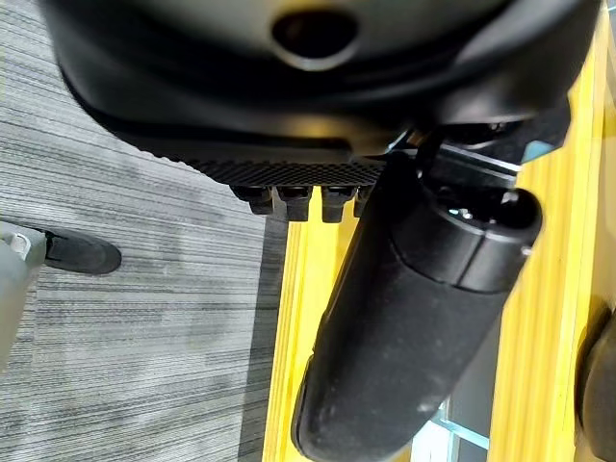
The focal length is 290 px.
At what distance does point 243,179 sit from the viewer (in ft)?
0.293

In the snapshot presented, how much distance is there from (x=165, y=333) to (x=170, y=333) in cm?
1.0

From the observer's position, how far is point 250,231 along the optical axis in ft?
2.132

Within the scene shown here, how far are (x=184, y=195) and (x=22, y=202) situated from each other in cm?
22.8

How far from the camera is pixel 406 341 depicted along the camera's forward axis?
0.065 m

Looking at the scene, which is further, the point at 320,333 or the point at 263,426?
the point at 263,426

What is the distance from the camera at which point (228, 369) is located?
0.638 m

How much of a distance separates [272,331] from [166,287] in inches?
10.39

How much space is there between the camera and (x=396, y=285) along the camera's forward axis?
0.060 m

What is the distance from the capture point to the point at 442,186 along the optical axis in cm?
5.9

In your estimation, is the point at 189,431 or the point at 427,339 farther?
the point at 189,431

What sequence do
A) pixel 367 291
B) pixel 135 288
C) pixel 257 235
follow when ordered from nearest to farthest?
pixel 367 291, pixel 135 288, pixel 257 235

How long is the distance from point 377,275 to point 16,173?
60.1cm

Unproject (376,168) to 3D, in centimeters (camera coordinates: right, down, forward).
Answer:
(1.5, -1.9, 7.7)

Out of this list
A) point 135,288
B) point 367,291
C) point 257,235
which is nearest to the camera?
point 367,291

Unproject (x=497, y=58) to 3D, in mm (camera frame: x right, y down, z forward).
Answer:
(26, -27, 42)

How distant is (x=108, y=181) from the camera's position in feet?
1.608

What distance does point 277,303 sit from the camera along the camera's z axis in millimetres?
703

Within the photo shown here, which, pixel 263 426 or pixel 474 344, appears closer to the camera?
pixel 474 344

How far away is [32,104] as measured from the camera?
1.416 ft

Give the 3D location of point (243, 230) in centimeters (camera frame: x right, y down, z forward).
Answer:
(-17.3, -2.6, 64.0)

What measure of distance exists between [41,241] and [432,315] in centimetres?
53.7
